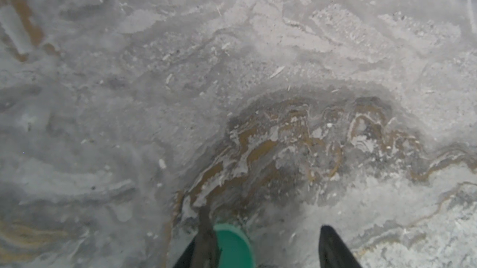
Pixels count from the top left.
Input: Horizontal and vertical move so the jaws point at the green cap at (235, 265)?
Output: left by 0.5 inches, down by 0.4 inches
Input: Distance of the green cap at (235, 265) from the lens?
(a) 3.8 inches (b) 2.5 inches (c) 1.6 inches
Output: (a) 3.8 inches
